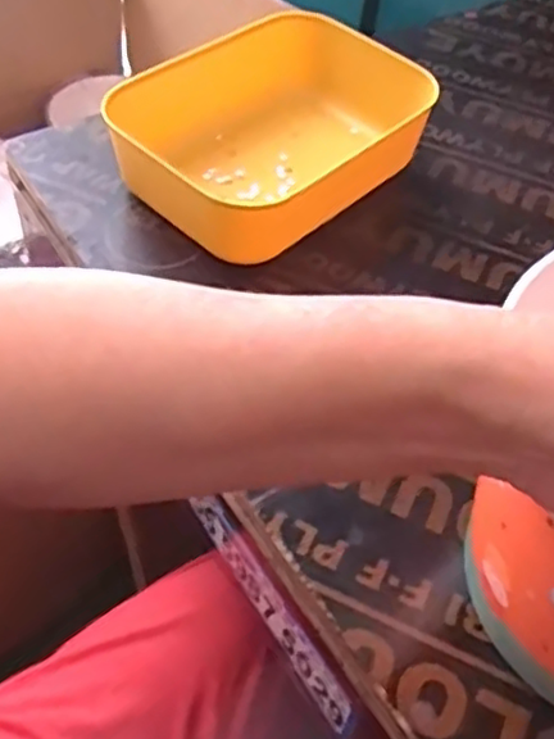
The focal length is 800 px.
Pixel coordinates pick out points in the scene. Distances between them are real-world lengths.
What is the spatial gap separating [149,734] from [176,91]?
0.398 meters

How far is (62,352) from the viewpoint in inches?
9.33

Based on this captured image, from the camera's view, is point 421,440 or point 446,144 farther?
point 446,144

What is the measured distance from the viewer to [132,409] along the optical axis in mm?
240

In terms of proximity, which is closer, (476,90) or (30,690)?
(30,690)

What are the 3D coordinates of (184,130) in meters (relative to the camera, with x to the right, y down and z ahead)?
(-0.061, -0.157, 0.516)

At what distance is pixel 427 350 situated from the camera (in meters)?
0.204

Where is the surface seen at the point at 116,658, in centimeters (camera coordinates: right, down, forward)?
(-10.3, 18.5, 53.2)

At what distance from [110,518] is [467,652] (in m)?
0.673

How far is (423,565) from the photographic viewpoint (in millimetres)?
362

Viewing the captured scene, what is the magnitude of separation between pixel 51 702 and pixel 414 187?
0.396 meters

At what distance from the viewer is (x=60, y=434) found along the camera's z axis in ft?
0.808

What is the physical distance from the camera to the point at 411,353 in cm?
20.6

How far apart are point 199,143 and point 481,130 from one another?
207 mm

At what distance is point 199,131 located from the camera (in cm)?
52.2

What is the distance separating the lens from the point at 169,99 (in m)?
0.500

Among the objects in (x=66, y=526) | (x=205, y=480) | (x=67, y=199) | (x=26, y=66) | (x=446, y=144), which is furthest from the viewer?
(x=26, y=66)

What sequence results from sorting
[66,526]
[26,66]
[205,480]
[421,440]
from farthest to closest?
[26,66] → [66,526] → [205,480] → [421,440]

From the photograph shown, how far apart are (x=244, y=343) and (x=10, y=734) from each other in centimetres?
37.3

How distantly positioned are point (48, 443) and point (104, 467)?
19 millimetres

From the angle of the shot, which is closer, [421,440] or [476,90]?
[421,440]

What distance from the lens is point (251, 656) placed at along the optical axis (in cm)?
55.2

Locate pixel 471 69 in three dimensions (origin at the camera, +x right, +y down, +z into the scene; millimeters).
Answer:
(156, -240, 622)
